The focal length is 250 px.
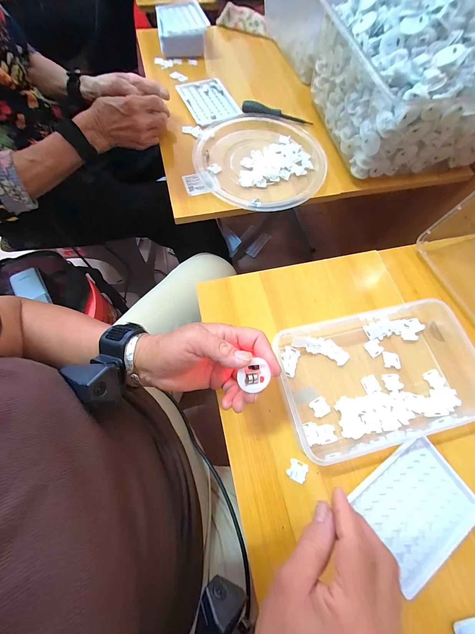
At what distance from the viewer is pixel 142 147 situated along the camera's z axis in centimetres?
45.1

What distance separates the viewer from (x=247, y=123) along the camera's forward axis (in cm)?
49.2

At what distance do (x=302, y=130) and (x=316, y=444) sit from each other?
0.553m

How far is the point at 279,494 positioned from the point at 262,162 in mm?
505

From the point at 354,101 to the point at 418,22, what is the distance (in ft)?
0.326

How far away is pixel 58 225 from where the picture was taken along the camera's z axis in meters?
0.537

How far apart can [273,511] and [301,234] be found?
0.914m

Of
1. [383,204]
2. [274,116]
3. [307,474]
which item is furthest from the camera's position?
[383,204]

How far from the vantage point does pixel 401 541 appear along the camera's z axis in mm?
263

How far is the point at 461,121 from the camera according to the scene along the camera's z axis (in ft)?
1.249

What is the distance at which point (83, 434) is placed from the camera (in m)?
0.201

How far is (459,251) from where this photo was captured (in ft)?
1.365

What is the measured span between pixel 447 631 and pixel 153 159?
79.0cm

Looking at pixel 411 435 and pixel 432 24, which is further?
pixel 432 24

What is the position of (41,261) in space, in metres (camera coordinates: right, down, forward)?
(-0.408, -0.116, 0.521)

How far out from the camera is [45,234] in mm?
565

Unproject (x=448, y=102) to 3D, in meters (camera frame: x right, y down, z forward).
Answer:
(0.280, -0.284, 0.333)

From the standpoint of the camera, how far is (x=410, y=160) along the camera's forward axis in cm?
42.4

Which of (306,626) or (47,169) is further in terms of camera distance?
(47,169)

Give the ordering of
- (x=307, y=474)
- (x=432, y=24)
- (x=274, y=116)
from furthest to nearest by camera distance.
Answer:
1. (x=274, y=116)
2. (x=432, y=24)
3. (x=307, y=474)

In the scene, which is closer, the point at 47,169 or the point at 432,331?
the point at 432,331

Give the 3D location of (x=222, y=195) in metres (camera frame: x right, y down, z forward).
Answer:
(-0.025, -0.206, 0.424)

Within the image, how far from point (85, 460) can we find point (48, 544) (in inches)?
1.93
